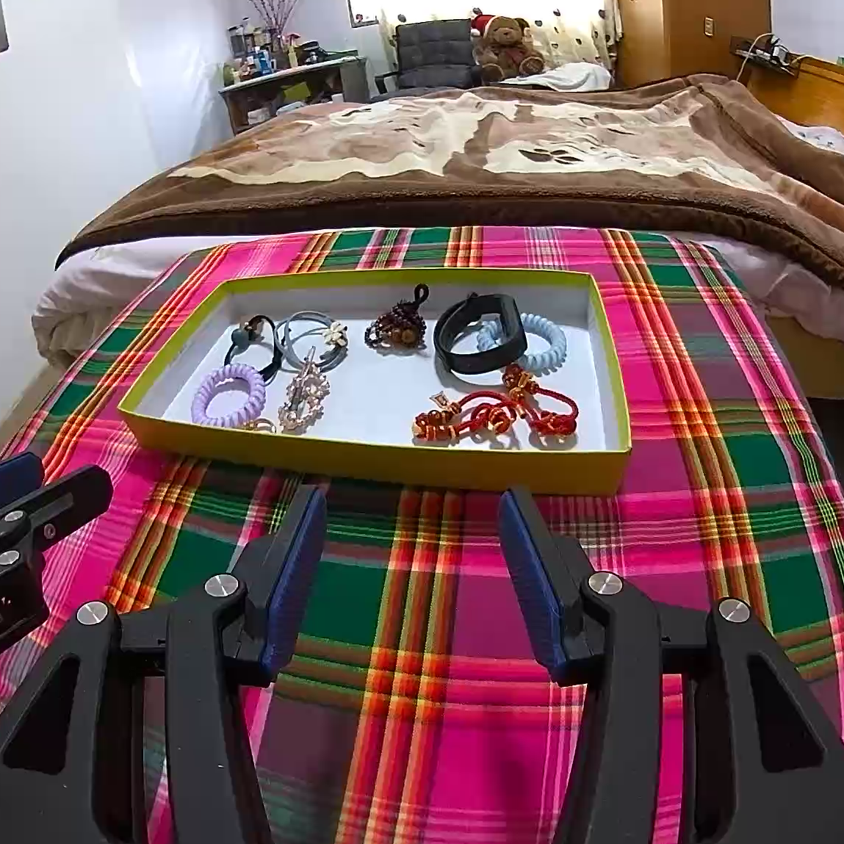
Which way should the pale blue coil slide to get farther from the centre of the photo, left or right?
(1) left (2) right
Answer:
2
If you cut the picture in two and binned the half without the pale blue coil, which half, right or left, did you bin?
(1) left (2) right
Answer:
1
